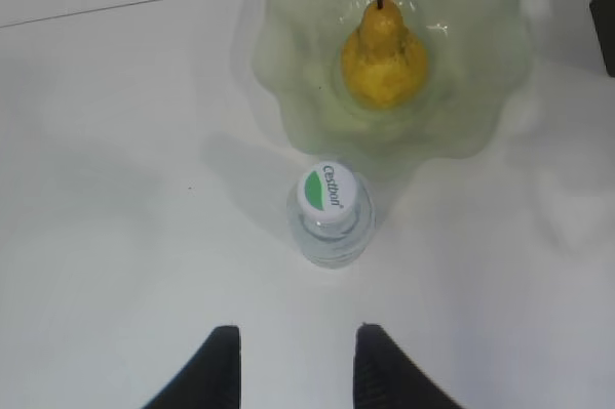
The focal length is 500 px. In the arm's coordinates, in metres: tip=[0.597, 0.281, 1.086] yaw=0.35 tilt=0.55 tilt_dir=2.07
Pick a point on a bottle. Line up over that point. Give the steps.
Bottle: at (331, 210)
Going straight down, the gripper lands at: (323, 332)
Offset right in the picture ≈ 0.008 m
Offset up in the picture ≈ 0.065 m
Picture right, in the arm's axes = (cos(yaw), sin(yaw)) = (cos(0.35), sin(0.35)) = (0.939, 0.343)
Picture up, in the arm's axes = (-sin(yaw), cos(yaw)) = (-0.343, 0.939)
Move = offset right * picture right + offset up * picture up = 0.008 * (0.939, 0.343) + 0.065 * (-0.343, 0.939) = (-0.015, 0.064) m
Target = tip + move = (0.597, 0.281) + (-0.015, 0.064) = (0.582, 0.345) m
Length of the move = sqrt((-0.015)^2 + 0.064^2) = 0.066 m
Lined up before moving (within 0.02 m)? 0.066 >= 0.02, so no
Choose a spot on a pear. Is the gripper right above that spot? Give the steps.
Pear: at (383, 55)
Going straight down, the gripper lands at: (323, 332)
Offset right in the picture ≈ 0.048 m
Offset up in the picture ≈ 0.211 m
Picture right, in the arm's axes = (cos(yaw), sin(yaw)) = (cos(0.35), sin(0.35)) = (0.939, 0.343)
Picture up, in the arm's axes = (-sin(yaw), cos(yaw)) = (-0.343, 0.939)
Move = offset right * picture right + offset up * picture up = 0.048 * (0.939, 0.343) + 0.211 * (-0.343, 0.939) = (-0.027, 0.215) m
Target = tip + move = (0.597, 0.281) + (-0.027, 0.215) = (0.570, 0.496) m
Length of the move = sqrt((-0.027)^2 + 0.215^2) = 0.217 m
Lined up (within 0.02 m)? 0.217 >= 0.02, so no
